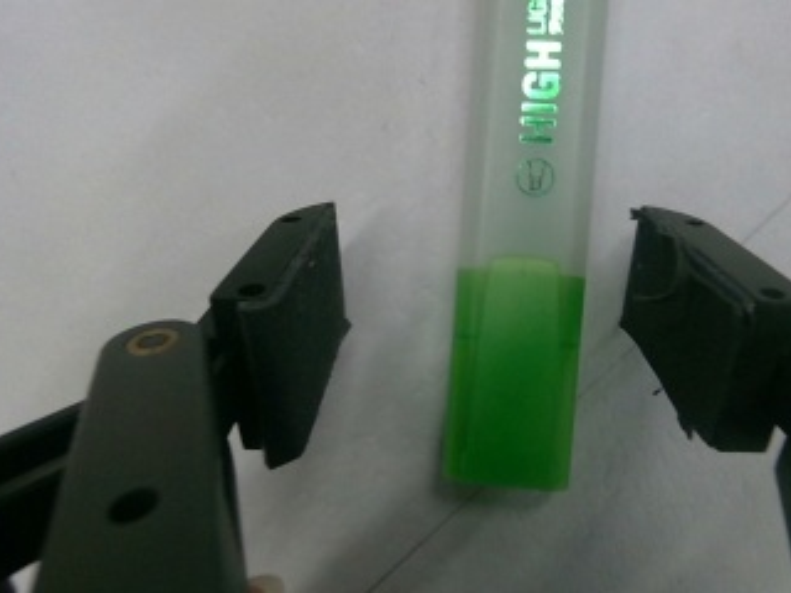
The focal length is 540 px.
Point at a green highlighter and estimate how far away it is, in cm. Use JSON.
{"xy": [535, 102], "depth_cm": 9.4}
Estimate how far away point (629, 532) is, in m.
0.106
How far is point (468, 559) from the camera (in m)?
0.108
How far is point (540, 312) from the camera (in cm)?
9.3
